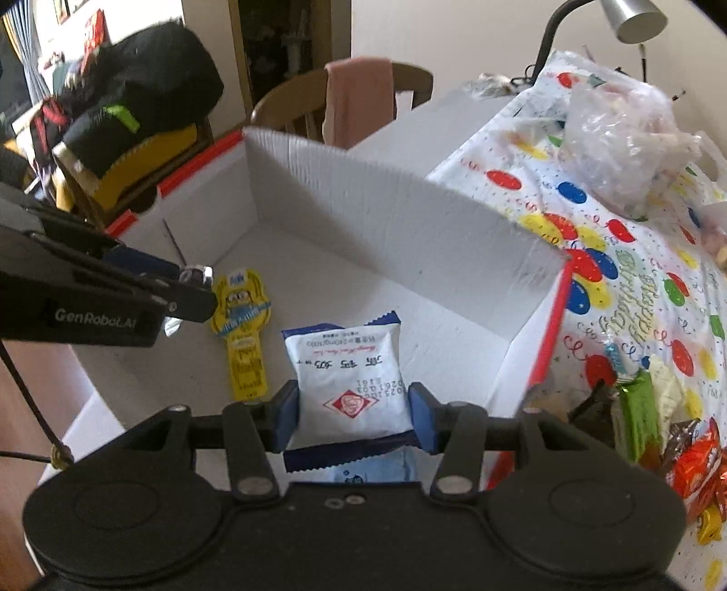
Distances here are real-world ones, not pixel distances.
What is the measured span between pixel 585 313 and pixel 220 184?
359 mm

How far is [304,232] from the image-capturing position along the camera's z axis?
1.014 ft

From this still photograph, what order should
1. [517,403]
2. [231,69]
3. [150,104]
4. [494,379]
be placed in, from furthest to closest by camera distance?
1. [231,69]
2. [150,104]
3. [494,379]
4. [517,403]

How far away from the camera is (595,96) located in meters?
0.317

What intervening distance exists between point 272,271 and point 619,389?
300 mm

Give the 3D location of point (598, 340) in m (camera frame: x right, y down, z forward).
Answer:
(0.229, 0.029, 0.261)

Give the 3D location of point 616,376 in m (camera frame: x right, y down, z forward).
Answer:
(0.239, 0.062, 0.240)

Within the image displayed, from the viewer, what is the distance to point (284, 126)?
546 millimetres

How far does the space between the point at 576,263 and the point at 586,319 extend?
7.1cm

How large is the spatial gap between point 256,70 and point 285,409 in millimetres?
3324

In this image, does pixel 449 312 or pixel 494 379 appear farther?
pixel 449 312

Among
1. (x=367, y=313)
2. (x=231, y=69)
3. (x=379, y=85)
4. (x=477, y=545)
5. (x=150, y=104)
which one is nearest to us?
(x=477, y=545)

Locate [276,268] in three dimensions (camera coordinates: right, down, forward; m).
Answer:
(-0.072, -0.037, 0.300)

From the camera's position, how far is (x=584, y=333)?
0.266m

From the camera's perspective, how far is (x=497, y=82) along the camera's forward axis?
60.5 cm

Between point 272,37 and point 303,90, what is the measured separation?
2785 millimetres

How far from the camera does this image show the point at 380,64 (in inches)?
22.34

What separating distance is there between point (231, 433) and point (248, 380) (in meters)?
0.163

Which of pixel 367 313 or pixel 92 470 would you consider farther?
pixel 367 313

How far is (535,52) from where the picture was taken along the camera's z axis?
0.582 metres

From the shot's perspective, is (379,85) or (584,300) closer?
(584,300)

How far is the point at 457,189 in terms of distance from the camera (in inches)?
14.49

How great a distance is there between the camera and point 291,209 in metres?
0.294
